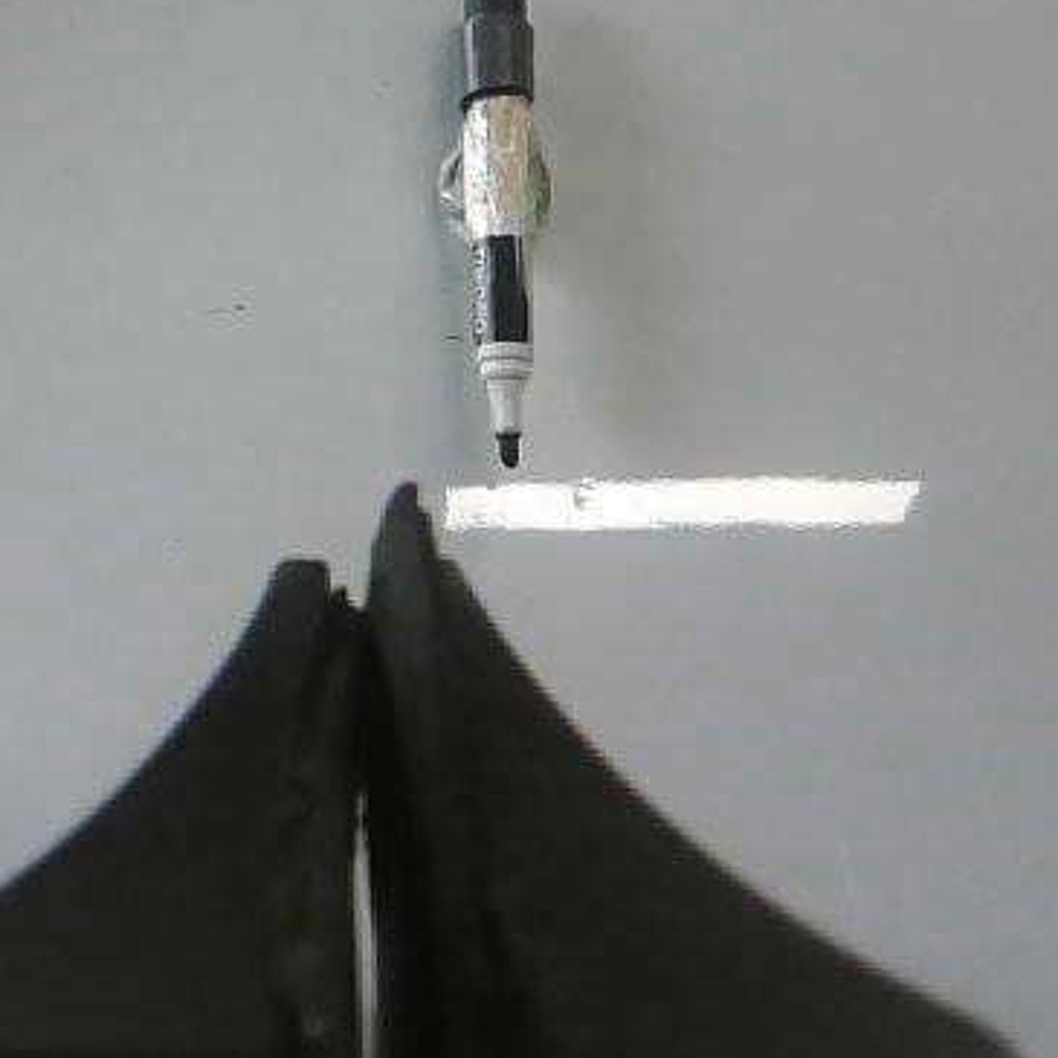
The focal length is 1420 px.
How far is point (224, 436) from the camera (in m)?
0.373
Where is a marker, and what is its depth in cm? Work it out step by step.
Position in the image: (497, 184)
Edge pixels: (447, 213), (546, 213)
Size in the image = 546 - 447 = 99 px
True size ≈ 2.6 cm
Depth = focal length × true size / size in the image = 1420 × 2.6 / 99 = 37.3 cm
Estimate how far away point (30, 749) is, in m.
0.357
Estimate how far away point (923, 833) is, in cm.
35.4
